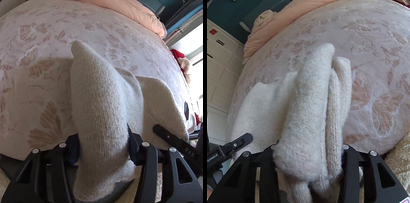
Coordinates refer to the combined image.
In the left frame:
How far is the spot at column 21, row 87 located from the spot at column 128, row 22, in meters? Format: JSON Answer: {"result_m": 0.919}
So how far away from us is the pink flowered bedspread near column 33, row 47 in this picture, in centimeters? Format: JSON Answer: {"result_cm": 18.6}
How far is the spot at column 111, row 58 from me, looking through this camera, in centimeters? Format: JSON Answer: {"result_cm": 28.9}
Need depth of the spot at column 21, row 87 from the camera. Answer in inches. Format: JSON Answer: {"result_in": 5.8}
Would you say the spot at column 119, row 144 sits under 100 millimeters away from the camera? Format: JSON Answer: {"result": true}
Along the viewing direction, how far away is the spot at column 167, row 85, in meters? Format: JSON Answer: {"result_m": 0.437}
